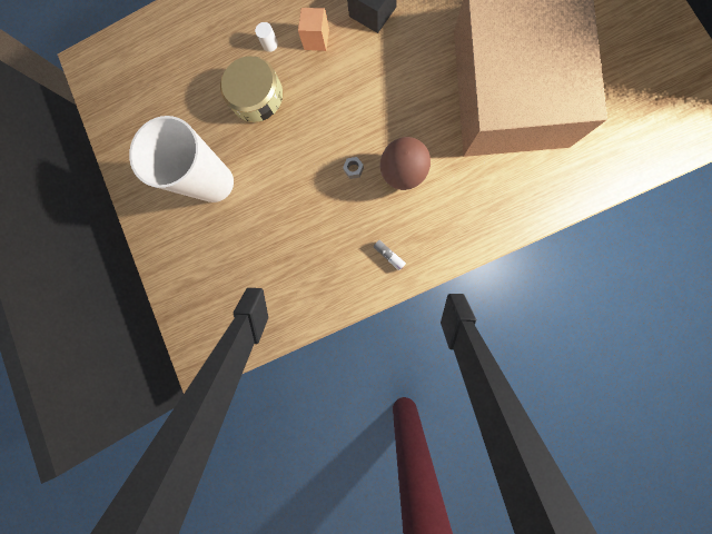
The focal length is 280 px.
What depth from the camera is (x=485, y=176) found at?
400 mm

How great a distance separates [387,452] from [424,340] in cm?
43.1

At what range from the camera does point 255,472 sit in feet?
3.56

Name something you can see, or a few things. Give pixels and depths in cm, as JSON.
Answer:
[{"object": "box", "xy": [527, 75], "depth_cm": 33.7}, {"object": "battery", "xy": [389, 255], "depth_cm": 39.1}, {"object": "nut", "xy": [349, 164], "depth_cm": 41.3}, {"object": "ball", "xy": [405, 164], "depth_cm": 34.7}, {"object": "cylinder", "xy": [266, 37], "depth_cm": 41.9}, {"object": "cup", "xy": [174, 156], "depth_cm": 39.0}]

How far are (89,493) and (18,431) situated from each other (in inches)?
16.25

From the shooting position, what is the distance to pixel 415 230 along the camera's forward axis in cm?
40.4

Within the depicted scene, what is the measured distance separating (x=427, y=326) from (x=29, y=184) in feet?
3.45

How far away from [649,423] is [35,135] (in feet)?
5.86

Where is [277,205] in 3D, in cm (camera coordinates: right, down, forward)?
(-11.8, -9.3, 42.6)

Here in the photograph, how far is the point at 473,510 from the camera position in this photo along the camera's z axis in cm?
100.4

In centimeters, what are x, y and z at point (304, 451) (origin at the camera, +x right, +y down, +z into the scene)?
(-19.6, 69.9, 107.2)

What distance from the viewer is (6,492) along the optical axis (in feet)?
3.85

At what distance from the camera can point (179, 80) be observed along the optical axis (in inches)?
17.93

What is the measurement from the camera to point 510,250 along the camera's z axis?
390 mm

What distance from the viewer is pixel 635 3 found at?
1.303ft

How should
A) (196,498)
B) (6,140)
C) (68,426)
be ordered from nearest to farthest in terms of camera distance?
(68,426)
(6,140)
(196,498)

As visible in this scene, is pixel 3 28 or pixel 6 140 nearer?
pixel 6 140

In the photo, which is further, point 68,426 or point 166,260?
point 166,260
